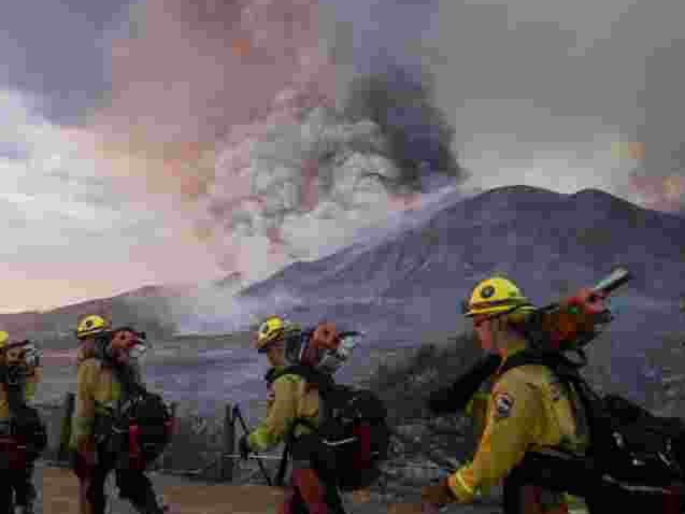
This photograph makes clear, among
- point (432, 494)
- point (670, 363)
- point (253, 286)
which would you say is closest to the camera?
point (432, 494)

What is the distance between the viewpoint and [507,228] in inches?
2046

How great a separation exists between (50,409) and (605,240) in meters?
43.6

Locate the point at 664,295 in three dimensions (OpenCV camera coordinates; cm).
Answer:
(1640, 203, 3697)

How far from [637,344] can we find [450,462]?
13.9 meters

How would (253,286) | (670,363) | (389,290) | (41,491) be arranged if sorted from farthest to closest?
(253,286), (389,290), (670,363), (41,491)

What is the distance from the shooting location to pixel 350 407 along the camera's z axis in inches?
163

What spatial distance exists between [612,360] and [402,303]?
18843 mm

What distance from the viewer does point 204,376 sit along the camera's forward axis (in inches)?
978

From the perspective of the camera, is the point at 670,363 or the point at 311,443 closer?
the point at 311,443

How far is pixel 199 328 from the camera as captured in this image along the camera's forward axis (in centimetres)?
4120

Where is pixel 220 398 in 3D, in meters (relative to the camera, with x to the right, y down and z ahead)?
(-3.74, 4.35, 20.39)

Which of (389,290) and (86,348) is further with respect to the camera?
(389,290)

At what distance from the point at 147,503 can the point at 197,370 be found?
21.9 m

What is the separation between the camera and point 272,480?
30.7ft

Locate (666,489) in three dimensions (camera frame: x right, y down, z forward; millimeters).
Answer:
(1262, 919, 2790)

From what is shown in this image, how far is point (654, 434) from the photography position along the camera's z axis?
288 cm

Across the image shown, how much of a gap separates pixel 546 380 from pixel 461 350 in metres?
12.0

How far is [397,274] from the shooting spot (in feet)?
149

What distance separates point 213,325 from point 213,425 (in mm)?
27192

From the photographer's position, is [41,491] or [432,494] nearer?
[432,494]

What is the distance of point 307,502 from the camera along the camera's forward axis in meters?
4.14

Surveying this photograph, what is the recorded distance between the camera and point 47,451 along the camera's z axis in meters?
11.2
